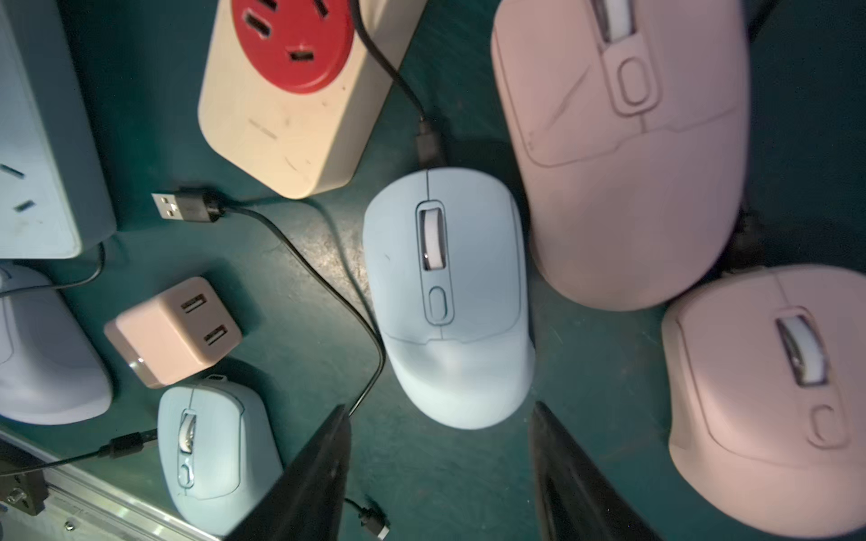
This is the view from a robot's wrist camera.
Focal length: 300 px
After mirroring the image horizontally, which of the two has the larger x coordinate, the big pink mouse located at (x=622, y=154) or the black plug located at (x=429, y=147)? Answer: the black plug
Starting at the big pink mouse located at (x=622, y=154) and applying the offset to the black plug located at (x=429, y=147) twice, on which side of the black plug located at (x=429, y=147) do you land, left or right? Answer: left
